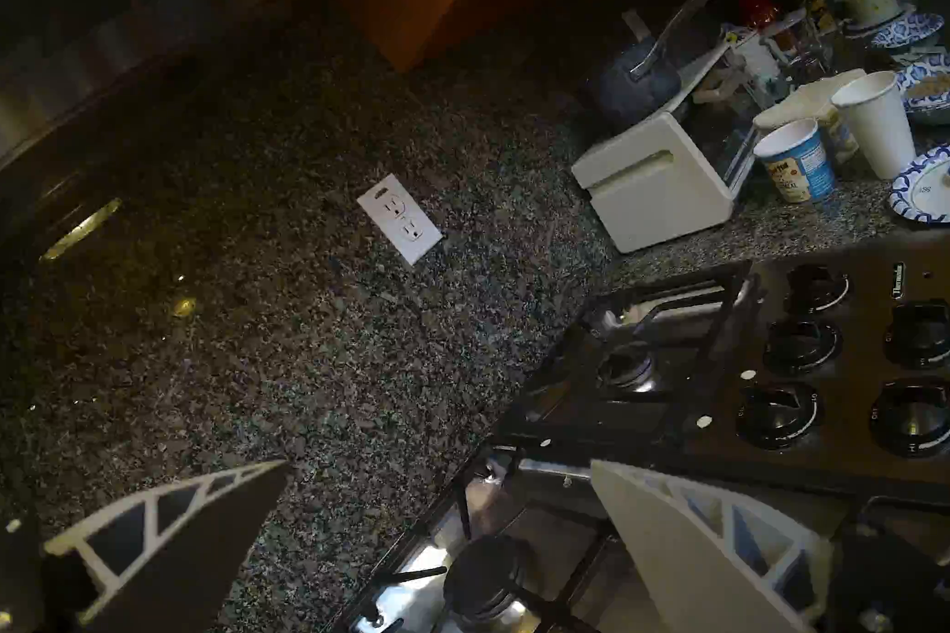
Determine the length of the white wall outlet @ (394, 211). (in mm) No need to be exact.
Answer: 112 mm
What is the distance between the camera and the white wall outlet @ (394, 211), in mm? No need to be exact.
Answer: 597 mm
